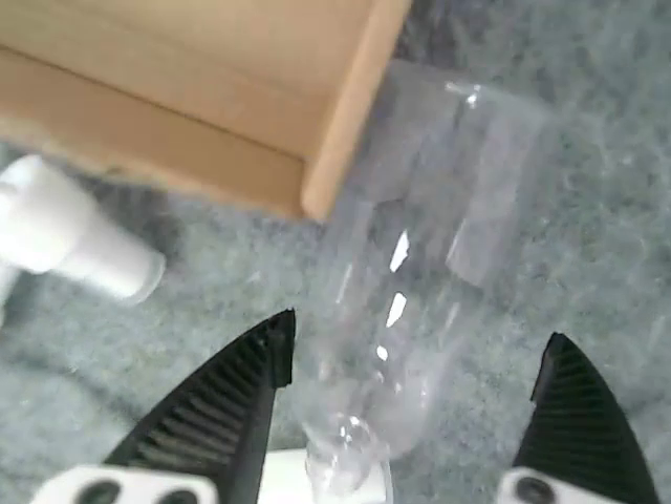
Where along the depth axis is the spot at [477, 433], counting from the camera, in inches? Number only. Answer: 6.2
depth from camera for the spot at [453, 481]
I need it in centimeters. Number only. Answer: 16.1
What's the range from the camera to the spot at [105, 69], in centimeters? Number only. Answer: 12.7
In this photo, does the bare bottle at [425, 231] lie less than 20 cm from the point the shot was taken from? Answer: Yes
